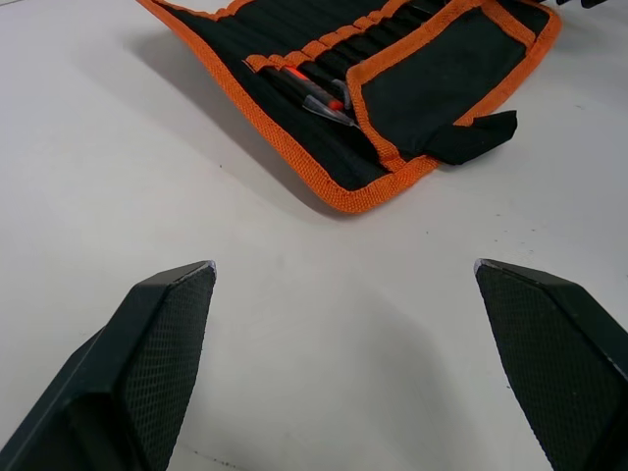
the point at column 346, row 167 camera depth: 15.8 centimetres
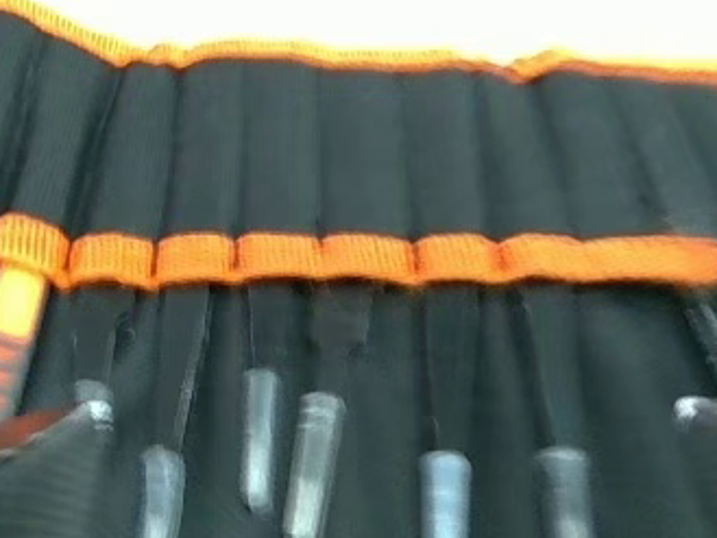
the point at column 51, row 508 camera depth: 8.1 centimetres
